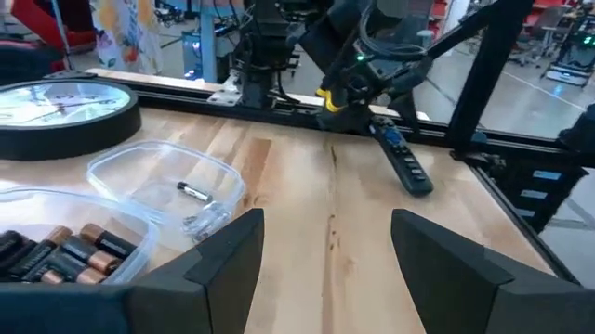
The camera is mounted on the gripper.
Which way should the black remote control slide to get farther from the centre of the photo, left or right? right
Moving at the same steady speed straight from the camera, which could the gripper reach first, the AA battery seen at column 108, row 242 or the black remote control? the AA battery
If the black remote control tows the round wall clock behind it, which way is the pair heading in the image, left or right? right
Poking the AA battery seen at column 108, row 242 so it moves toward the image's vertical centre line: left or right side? left
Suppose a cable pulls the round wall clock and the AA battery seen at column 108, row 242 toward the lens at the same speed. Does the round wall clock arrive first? no
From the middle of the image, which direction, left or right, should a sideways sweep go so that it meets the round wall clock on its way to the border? left
